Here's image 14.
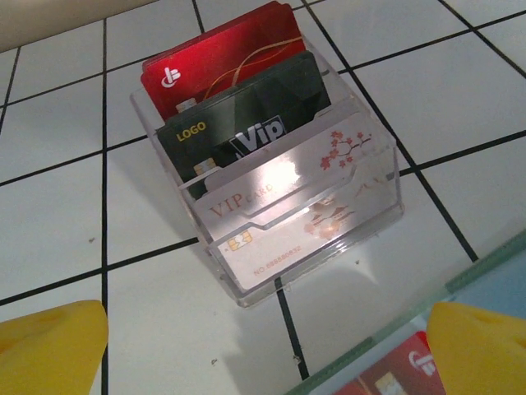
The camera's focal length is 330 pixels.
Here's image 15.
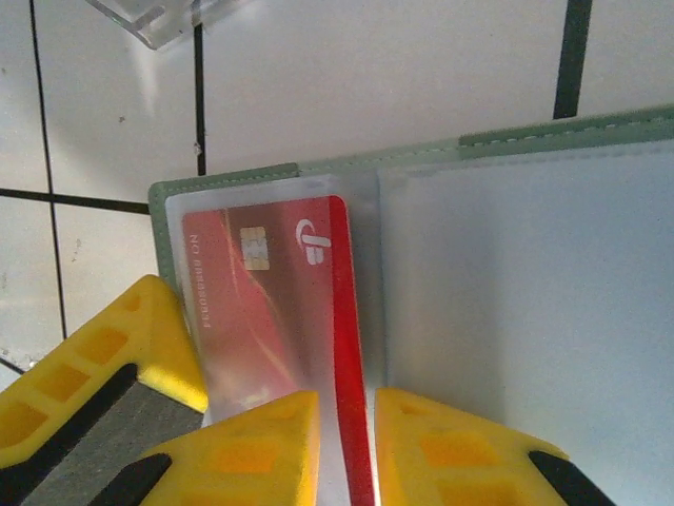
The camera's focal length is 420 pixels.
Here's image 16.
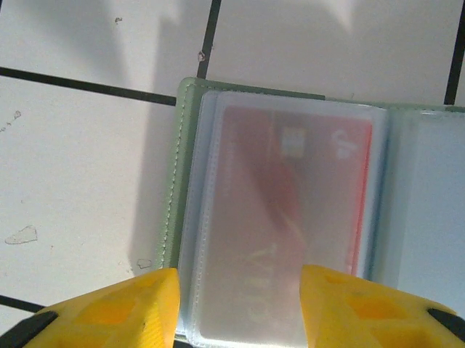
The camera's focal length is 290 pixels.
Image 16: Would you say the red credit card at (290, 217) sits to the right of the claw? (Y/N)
Y

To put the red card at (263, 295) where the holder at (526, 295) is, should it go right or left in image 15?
right

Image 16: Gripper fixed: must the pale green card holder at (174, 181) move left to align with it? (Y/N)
N

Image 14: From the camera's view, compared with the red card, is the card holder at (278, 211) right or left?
right

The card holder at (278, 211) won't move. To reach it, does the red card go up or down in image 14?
down

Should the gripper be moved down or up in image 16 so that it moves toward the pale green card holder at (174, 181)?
up

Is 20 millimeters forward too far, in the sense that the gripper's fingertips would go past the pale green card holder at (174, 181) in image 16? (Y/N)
N

